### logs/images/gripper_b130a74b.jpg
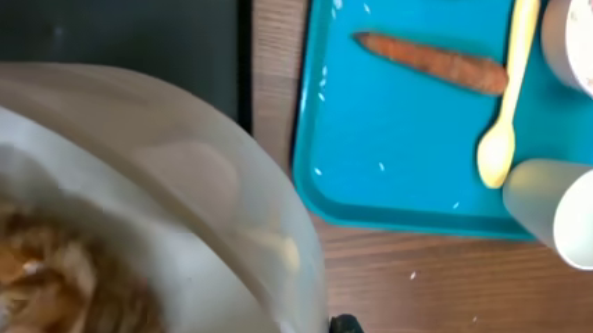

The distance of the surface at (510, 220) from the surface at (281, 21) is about 26 centimeters.
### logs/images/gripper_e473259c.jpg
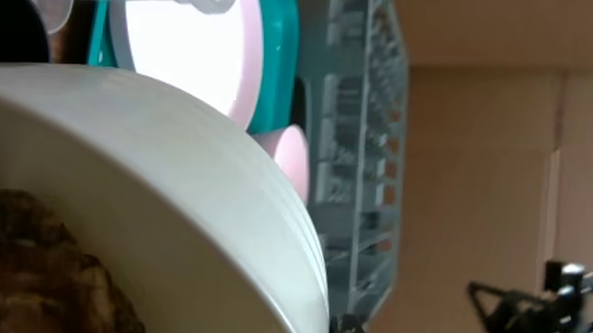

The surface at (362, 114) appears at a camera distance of 53 centimeters.
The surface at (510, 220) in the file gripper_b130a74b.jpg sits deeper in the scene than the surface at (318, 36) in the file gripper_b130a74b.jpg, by 6 centimeters.
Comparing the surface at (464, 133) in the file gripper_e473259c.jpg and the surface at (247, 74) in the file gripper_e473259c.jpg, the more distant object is the surface at (464, 133) in the file gripper_e473259c.jpg.
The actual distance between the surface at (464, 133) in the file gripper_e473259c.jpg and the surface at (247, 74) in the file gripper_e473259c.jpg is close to 84 centimeters.
